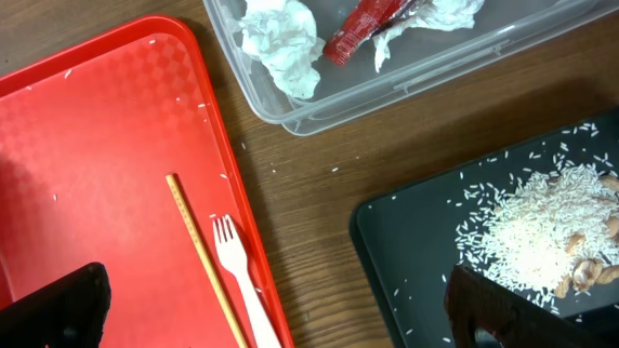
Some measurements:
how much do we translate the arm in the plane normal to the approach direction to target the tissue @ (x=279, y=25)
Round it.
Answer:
0 cm to the right, 5 cm up
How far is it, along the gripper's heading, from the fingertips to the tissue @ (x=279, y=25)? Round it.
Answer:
24 cm
